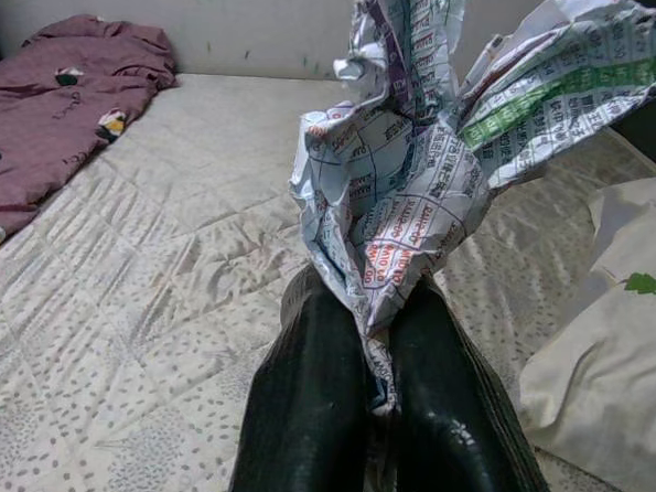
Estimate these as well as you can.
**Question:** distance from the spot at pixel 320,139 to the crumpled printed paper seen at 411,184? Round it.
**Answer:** Around 0.02 metres.

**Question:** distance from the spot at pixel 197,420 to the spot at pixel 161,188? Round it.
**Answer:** Around 0.52 metres.

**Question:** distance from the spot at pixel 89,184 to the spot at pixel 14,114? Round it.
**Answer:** Around 0.38 metres.

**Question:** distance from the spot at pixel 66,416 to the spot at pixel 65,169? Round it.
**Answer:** Around 0.58 metres.

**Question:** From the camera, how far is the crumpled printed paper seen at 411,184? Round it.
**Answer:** Around 0.08 metres.

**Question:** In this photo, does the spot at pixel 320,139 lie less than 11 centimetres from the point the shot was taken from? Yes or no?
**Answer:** yes

